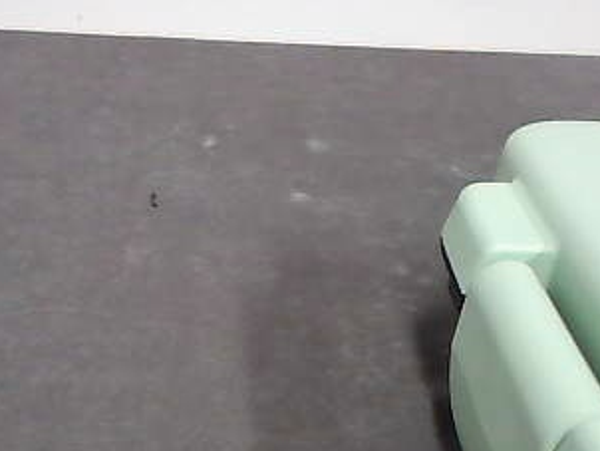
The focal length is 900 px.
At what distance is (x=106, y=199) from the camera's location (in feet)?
1.48

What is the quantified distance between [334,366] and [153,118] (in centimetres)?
26.2

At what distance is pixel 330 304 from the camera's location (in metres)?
0.38

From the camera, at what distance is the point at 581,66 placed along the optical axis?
70.3 centimetres

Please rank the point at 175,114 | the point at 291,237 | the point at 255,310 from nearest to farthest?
the point at 255,310, the point at 291,237, the point at 175,114

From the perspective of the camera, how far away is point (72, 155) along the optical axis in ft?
1.62

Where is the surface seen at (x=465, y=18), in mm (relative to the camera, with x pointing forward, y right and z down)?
(718, 126, -157)

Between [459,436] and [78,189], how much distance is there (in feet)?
0.82

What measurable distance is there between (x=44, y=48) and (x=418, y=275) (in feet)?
1.21

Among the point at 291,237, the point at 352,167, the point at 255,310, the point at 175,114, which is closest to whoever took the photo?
the point at 255,310

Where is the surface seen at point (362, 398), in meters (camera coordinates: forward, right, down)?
(0.328, 0.023, 0.063)

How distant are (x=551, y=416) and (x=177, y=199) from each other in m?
0.27

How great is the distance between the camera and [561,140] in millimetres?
331

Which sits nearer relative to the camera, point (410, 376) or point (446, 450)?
point (446, 450)

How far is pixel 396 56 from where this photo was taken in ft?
2.29

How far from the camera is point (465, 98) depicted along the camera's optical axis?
625 millimetres

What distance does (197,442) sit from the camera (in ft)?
0.98

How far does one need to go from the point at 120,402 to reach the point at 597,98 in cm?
45.1

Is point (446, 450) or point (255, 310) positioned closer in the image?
point (446, 450)

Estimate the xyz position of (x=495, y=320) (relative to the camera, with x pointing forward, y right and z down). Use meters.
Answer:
(0.260, 0.056, 0.027)

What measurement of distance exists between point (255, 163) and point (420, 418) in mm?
222

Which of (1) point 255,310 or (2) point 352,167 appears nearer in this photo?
(1) point 255,310

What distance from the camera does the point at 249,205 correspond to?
1.506ft
